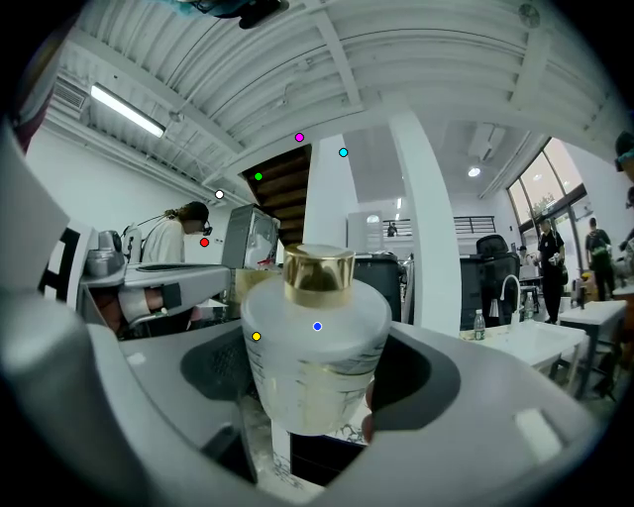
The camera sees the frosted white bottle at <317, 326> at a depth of 5 cm.
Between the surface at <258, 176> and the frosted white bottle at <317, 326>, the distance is 261 cm.
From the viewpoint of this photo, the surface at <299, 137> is 145 cm away.
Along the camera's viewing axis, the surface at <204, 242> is 272 cm out.
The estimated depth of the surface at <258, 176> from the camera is 218 cm.
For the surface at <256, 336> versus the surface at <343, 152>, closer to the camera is the surface at <256, 336>.
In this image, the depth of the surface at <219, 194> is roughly 258 cm.
